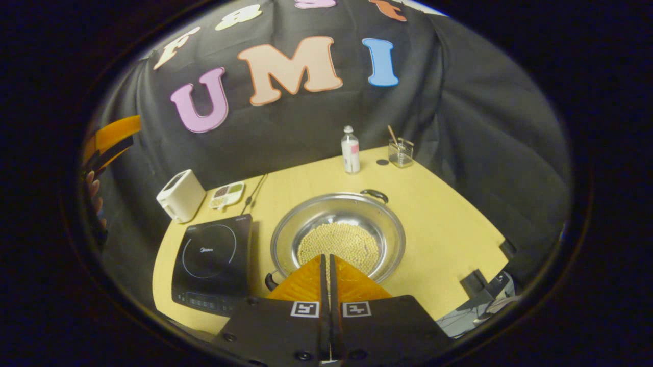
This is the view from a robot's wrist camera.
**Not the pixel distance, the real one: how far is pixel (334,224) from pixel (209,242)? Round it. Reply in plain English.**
Best guess: 36cm.

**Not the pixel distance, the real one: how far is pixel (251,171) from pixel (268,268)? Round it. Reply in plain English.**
Best guess: 52cm.

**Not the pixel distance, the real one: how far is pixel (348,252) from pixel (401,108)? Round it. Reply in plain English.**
Best guess: 73cm.

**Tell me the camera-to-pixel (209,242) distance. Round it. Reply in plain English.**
It's about 34cm away.

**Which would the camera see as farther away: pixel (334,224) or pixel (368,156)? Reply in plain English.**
Probably pixel (368,156).

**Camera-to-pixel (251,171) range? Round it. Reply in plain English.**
Pixel (251,171) sits about 70cm away.

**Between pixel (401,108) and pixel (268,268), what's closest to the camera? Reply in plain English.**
Closer: pixel (268,268)

